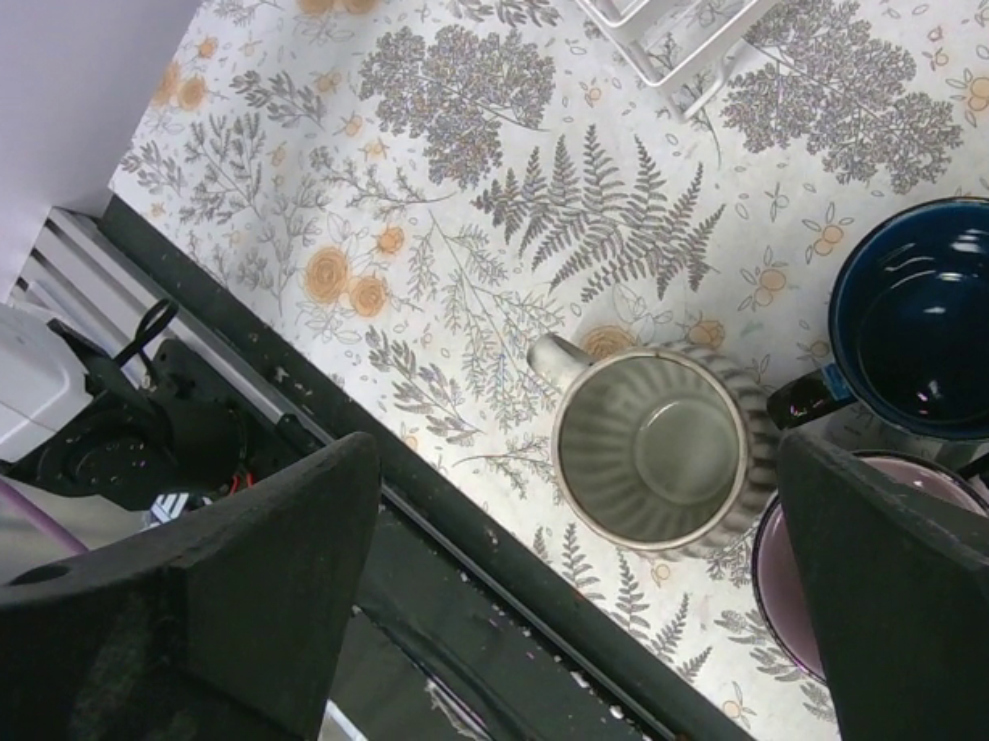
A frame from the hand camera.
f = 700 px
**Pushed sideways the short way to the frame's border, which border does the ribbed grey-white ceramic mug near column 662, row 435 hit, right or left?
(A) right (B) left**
A

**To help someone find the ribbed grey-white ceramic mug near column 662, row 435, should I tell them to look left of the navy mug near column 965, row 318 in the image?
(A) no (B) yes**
B

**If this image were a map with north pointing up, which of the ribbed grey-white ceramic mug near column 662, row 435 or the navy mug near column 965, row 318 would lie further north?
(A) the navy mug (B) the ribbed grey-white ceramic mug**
A

